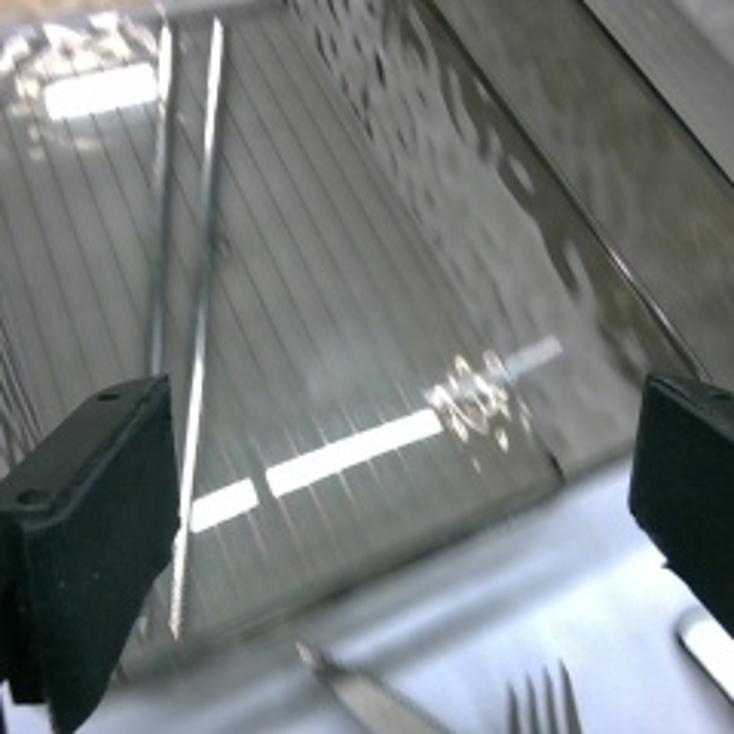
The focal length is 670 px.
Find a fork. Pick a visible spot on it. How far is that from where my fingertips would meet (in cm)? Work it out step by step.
Where the fingertips would meet: pixel (411, 411), depth ≈ 11.4 cm
Fork: pixel (542, 708), depth ≈ 19.0 cm
Forward = object depth − fingertip depth = 19.0 − 11.4 = 7.6 cm
Right of the fingertips ≈ 4.5 cm
Down from the fingertips ≈ 9.0 cm
Straight-line distance = √(forward² + right² + down²) = √(7.6² + 4.5² + 9.0²) = 12.6 cm
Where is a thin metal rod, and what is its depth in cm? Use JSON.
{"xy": [218, 35], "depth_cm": 28.7}
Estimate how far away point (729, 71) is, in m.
0.322
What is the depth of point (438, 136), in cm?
27.9
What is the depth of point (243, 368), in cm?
22.1
